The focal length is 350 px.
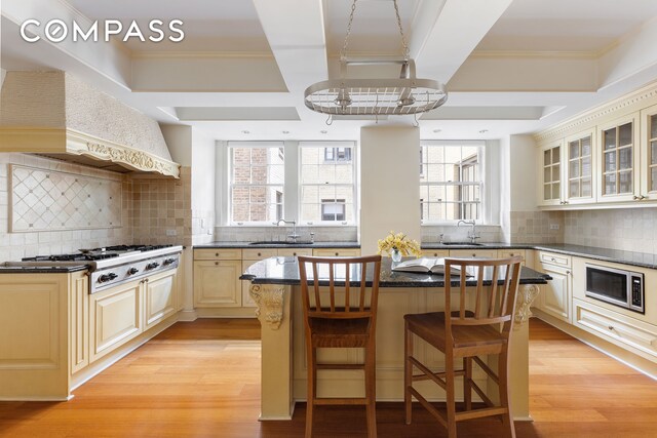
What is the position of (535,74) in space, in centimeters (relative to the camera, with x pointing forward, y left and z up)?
(305, -181, 127)

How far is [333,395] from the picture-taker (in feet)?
7.58

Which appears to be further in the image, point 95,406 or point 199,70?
point 199,70

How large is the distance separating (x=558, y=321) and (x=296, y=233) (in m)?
3.42

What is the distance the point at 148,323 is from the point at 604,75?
15.5 feet

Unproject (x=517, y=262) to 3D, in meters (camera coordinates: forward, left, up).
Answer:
(1.78, -0.96, -0.22)

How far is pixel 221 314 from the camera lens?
4.36m

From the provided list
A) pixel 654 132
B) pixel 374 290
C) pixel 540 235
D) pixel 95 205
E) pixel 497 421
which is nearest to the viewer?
pixel 374 290

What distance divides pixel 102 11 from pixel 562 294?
4.88 m

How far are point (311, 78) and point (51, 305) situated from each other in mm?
2507

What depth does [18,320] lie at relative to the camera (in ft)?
7.84

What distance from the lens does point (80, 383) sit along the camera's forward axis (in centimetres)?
262

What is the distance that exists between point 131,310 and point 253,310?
150 centimetres

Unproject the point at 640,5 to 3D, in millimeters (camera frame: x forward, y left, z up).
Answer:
(2330, -2078, 1424)

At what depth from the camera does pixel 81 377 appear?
8.63ft

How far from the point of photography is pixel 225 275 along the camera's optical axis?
170 inches

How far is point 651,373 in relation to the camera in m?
2.79

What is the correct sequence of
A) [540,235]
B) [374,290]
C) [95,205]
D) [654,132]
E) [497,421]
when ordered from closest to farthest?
[374,290] < [497,421] < [654,132] < [95,205] < [540,235]

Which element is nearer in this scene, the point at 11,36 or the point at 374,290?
the point at 374,290

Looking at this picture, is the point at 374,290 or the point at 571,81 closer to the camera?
the point at 374,290

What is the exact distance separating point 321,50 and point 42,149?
6.90ft

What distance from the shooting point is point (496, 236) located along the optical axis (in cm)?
507

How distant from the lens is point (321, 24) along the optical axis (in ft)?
6.91
